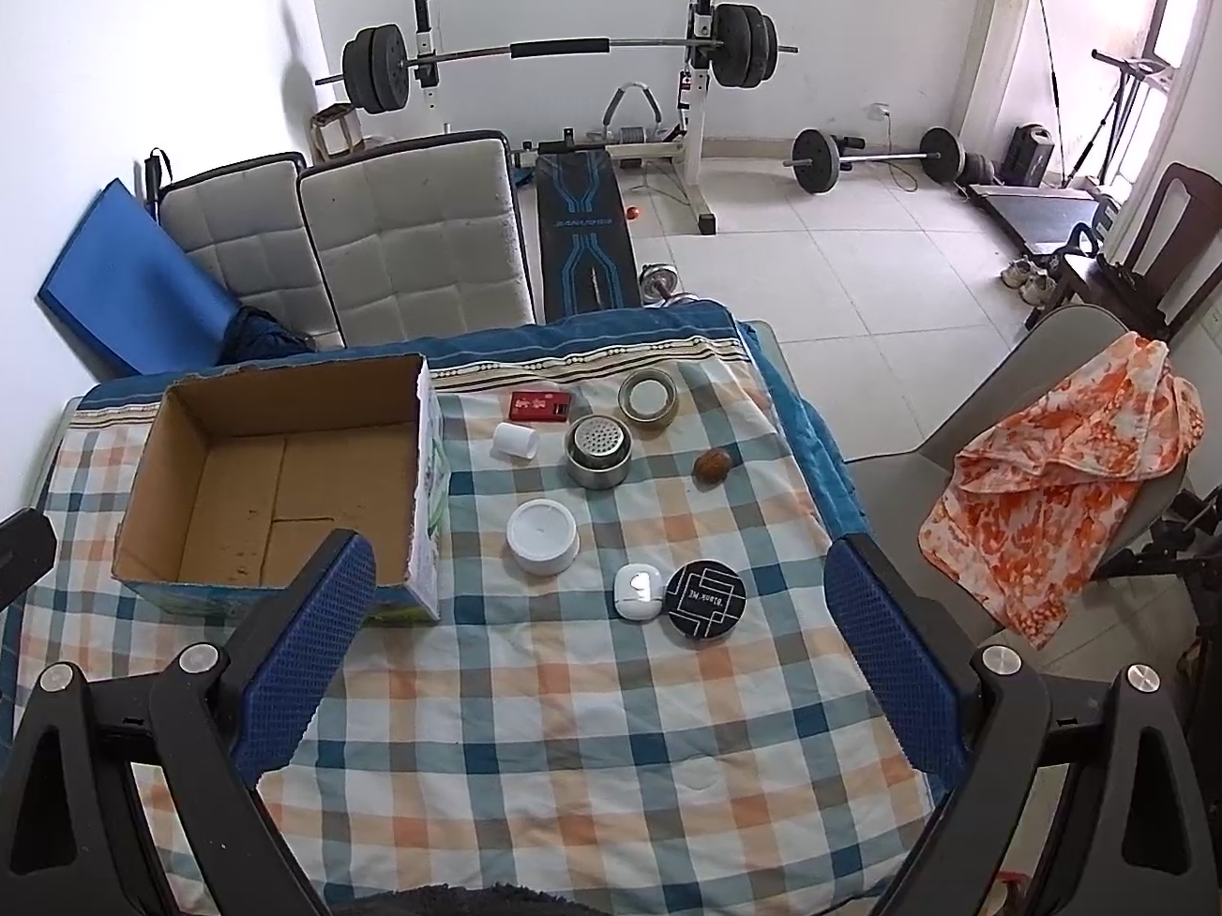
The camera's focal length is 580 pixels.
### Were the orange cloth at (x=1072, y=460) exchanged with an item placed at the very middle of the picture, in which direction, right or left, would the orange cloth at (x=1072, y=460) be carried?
left

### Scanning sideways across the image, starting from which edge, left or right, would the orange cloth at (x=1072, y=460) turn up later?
left

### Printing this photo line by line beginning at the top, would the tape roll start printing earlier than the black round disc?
yes

